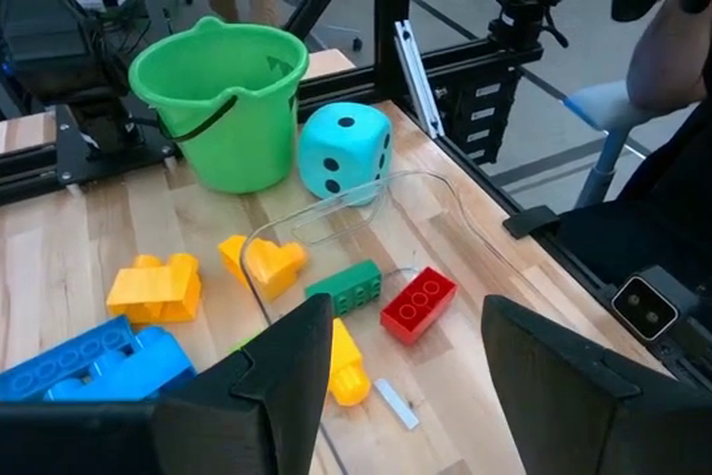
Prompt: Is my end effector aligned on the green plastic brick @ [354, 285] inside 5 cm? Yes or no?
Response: No.

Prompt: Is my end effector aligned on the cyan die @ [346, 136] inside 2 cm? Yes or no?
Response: No.

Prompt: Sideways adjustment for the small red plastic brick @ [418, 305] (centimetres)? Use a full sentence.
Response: The side-to-side move that centers the gripper on the small red plastic brick @ [418, 305] is 2.7 cm right.

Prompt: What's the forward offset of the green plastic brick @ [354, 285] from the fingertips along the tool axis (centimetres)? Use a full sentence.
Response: The green plastic brick @ [354, 285] lies ahead of the gripper tips, along the gripper axis, by 22.1 cm.

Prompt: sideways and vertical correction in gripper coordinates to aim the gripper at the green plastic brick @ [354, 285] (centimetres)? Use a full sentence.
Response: To line the gripper up with the green plastic brick @ [354, 285] in its own frame, it should move 2.7 cm left and 9.8 cm down.

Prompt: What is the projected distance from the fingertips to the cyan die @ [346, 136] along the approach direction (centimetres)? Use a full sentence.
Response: Projected onto the approach axis, the distance from the fingertips to the cyan die @ [346, 136] comes to 32.9 cm.

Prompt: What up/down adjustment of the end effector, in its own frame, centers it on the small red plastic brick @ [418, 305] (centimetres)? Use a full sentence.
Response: The up/down move of the end effector in its own frame that lines it up with the small red plastic brick @ [418, 305] is 11.4 cm down.

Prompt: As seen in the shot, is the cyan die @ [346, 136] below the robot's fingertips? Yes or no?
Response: No.

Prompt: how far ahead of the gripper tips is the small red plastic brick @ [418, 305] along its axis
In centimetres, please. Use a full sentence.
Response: In the pointing direction, the distance still to close between the jaws and the small red plastic brick @ [418, 305] is 21.7 cm.

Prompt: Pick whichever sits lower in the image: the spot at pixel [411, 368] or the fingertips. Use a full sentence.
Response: In the image, the spot at pixel [411, 368] appears lower than the fingertips.

